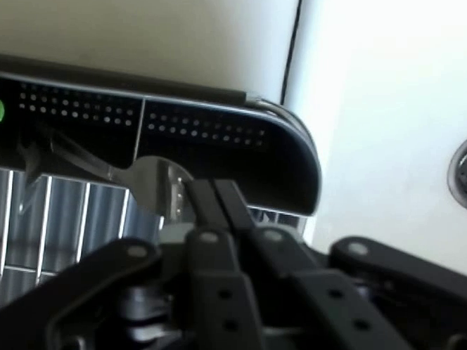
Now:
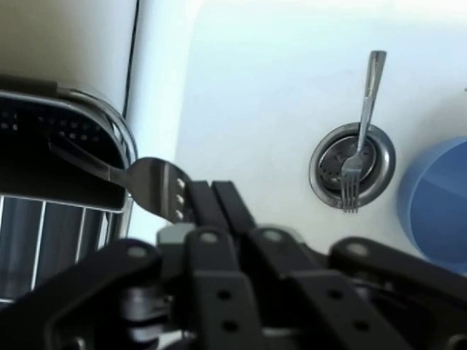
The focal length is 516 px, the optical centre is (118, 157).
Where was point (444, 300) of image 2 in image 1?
on the gripper
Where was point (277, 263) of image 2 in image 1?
on the gripper
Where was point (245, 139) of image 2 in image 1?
[380, 140]
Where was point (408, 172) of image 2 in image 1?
out of view
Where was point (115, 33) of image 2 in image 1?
[273, 39]
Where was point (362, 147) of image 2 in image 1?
out of view
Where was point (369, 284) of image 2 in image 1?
on the gripper
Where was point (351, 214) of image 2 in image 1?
out of view
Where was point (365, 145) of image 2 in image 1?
out of view
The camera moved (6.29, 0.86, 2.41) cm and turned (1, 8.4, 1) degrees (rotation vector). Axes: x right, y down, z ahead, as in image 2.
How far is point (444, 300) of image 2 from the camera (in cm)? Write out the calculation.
Match in image 1: it moves with the camera, so can't triangulate
Depth ~ 10.3 cm
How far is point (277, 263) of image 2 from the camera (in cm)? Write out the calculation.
Match in image 1: it moves with the camera, so can't triangulate
Depth ~ 11.6 cm
